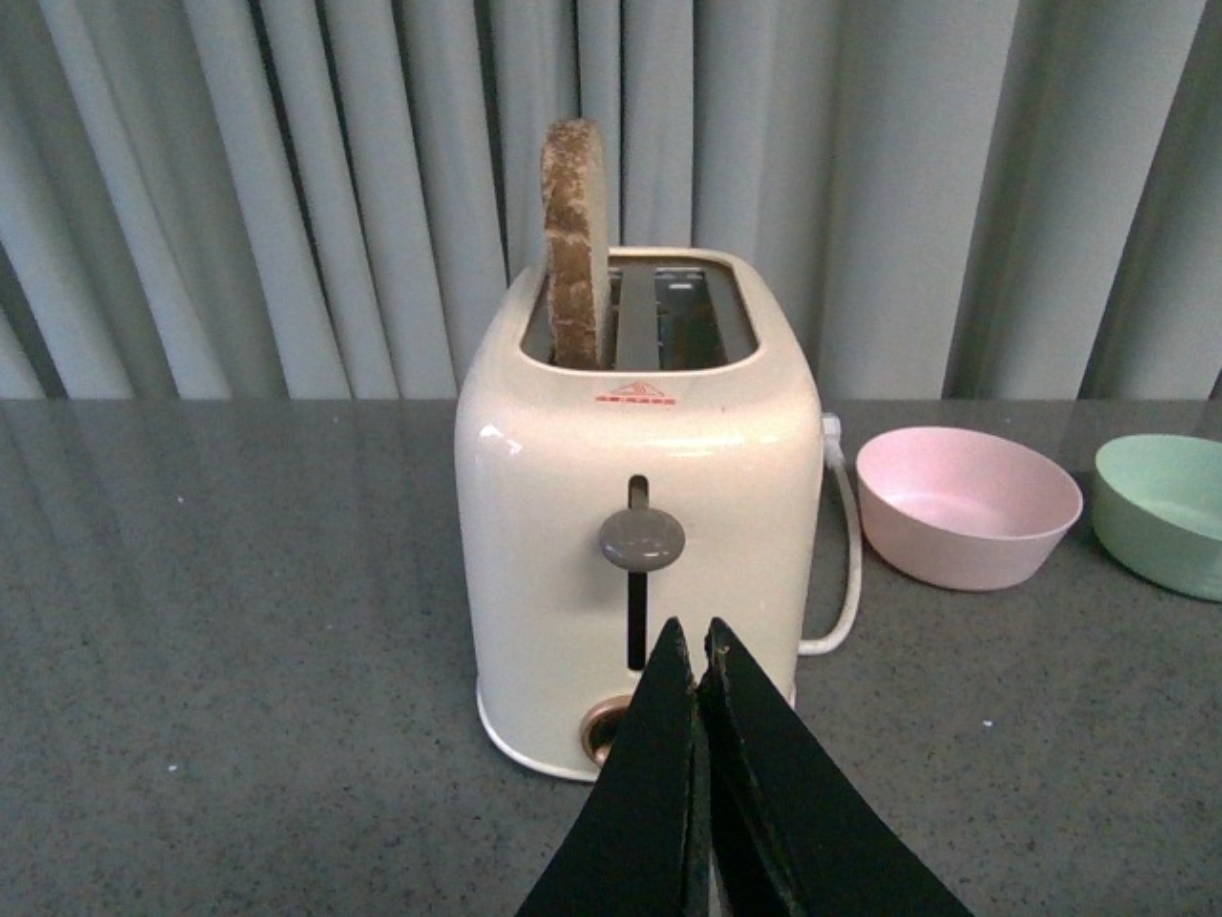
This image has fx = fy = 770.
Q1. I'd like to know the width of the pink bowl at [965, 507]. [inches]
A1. 4.3 in

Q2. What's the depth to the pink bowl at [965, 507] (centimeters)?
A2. 46.6 cm

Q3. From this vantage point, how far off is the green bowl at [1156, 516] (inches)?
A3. 15.2 in

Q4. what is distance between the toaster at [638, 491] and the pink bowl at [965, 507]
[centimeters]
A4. 32.4 cm

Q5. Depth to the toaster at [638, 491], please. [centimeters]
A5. 22.0 cm

